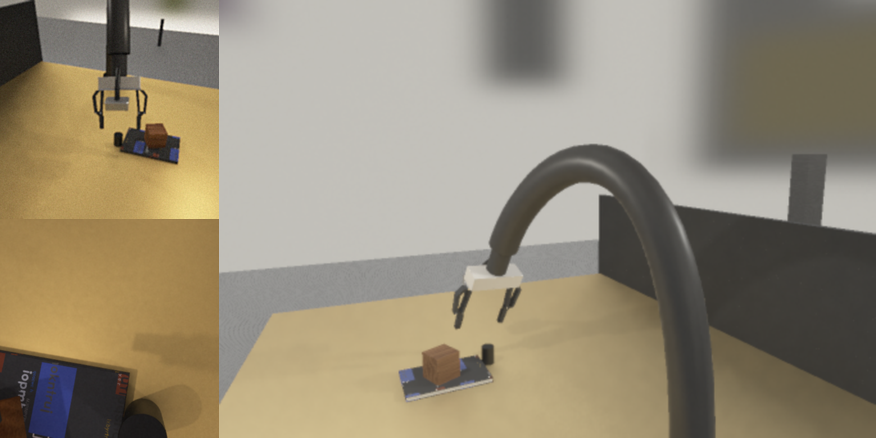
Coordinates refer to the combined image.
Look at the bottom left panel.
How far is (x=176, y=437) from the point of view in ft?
0.490

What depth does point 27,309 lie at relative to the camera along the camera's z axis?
0.592ft

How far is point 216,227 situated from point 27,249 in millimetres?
160

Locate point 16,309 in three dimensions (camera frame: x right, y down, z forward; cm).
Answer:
(-7.8, -1.6, 18.2)

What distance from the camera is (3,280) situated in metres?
0.187

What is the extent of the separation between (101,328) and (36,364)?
0.185 ft

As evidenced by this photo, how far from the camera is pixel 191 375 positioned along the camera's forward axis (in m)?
0.152

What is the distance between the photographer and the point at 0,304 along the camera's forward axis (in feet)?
0.607

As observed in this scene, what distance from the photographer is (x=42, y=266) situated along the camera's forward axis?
7.18 inches

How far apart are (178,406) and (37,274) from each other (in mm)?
157

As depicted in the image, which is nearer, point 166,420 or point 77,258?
point 166,420

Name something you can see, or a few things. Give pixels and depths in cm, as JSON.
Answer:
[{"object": "book", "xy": [56, 393], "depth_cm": 15.8}, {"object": "cylinder", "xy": [142, 421], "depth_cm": 11.7}]

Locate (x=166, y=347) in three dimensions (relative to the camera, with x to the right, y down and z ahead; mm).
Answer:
(44, 14, 157)

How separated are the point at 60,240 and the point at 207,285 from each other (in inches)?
5.07

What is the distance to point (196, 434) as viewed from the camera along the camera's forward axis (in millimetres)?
147

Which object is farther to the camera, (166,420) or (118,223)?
(118,223)

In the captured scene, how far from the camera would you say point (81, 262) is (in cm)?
17.7
